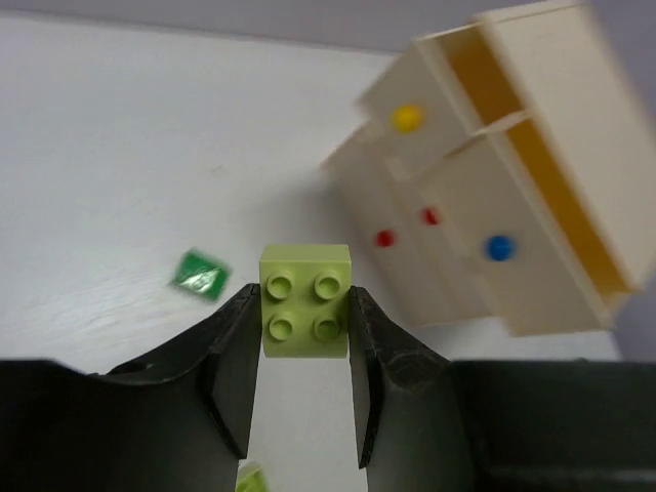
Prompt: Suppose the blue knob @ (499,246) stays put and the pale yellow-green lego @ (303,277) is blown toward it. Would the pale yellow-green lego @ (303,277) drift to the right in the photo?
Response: Yes.

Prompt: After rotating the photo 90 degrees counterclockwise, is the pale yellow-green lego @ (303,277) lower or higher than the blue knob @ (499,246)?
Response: Lower.

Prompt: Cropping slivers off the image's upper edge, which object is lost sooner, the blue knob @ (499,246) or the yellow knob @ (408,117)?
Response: The yellow knob.

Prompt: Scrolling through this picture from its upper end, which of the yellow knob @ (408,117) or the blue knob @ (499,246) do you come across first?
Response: The yellow knob.

